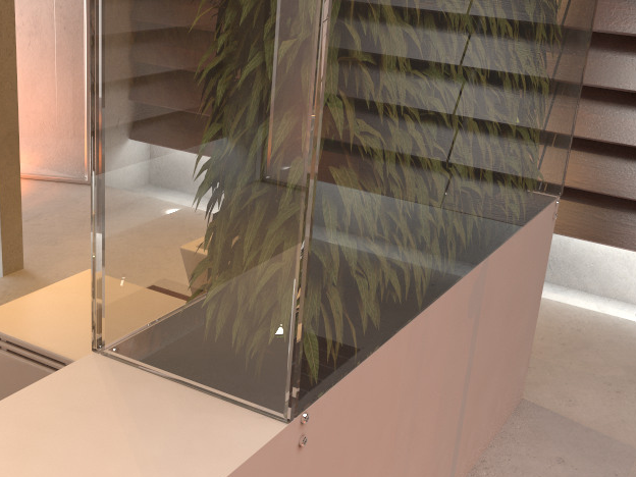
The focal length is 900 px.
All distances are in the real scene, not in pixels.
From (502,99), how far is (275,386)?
2.70ft

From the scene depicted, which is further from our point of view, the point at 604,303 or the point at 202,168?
the point at 604,303

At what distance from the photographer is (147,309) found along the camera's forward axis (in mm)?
1294

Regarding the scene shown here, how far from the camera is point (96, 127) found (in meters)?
1.25

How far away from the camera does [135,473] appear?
3.57 feet

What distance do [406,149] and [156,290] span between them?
43 cm

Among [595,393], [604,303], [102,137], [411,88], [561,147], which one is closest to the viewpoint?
[102,137]

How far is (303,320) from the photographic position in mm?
1192

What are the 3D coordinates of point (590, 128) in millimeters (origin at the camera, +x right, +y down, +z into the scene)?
(986, -396, 3333)

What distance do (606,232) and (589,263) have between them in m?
0.25

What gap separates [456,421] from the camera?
202 cm

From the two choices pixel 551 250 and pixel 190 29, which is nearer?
pixel 190 29

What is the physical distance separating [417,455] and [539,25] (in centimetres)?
90

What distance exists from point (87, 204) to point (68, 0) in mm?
909

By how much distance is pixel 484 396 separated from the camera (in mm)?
2208

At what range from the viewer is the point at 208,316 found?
4.08 ft

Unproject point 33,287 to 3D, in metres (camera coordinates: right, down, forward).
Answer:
(-0.98, 0.17, 3.07)

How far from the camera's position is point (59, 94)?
4.13m

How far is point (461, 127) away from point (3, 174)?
1.97 metres

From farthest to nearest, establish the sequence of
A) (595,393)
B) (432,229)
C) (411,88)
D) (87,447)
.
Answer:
(595,393)
(432,229)
(411,88)
(87,447)

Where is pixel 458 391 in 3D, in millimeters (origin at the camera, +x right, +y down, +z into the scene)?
(304, 334, 1978)

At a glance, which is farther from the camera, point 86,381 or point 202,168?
point 86,381

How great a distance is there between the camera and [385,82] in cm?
125
